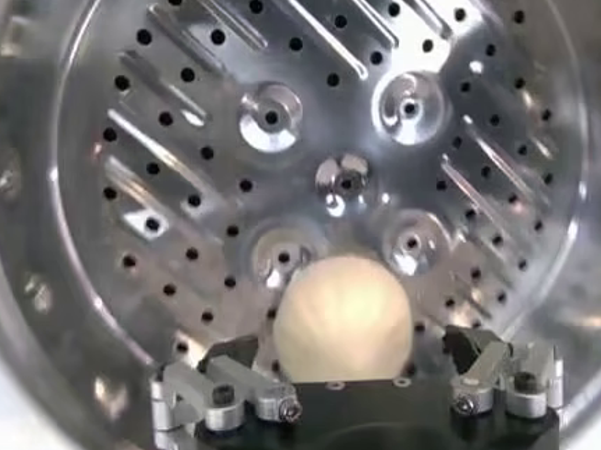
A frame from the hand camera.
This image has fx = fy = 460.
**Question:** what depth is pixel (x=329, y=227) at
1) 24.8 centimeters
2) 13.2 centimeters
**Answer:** 1

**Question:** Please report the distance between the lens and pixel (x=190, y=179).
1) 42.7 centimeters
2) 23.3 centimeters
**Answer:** 2

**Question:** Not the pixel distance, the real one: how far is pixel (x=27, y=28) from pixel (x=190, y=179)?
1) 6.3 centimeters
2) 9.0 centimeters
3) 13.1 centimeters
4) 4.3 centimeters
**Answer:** 2

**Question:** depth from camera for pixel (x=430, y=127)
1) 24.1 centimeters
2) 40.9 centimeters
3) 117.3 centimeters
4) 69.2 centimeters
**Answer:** 1

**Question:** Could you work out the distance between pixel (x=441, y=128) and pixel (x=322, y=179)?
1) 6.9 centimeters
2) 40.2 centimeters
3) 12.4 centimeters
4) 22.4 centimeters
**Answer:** 1

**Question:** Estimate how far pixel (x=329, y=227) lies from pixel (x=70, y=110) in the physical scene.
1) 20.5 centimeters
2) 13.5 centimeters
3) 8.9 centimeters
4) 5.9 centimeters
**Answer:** 2

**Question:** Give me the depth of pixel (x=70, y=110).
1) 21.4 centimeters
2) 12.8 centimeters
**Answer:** 1

